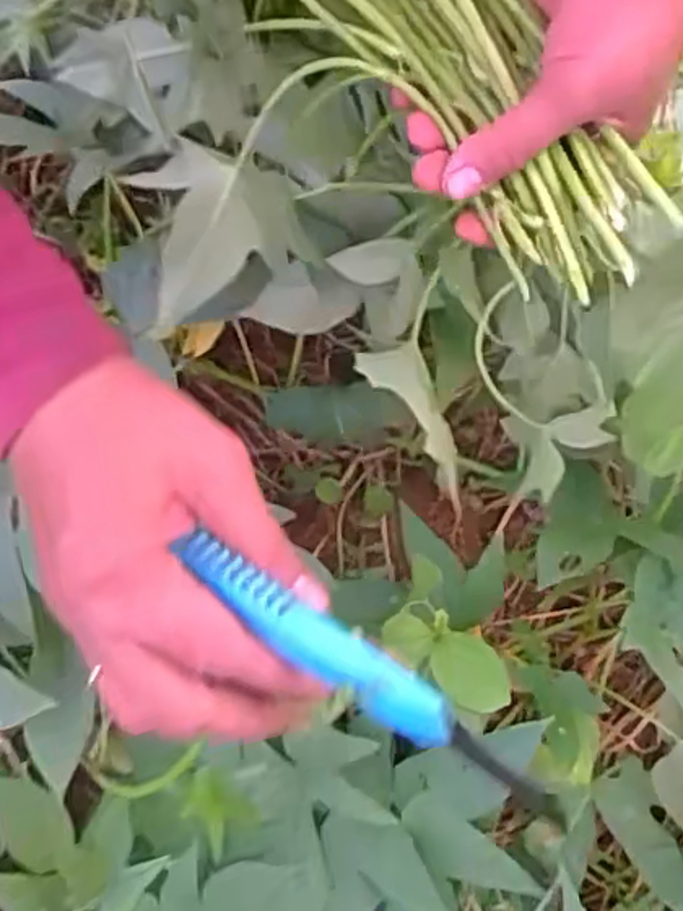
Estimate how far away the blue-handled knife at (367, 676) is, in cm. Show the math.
Edges: (171, 546), (558, 806)
Real span parallel to the image plane ~ 14.8 cm
Apparent span = sqrt((558 - 171)**2 + (806 - 546)**2) = 466 px
Focal length ~ 920 px
Distance from the camera = focal length * real span / apparent span = 920 * 14.8 / 466 = 29.2 cm
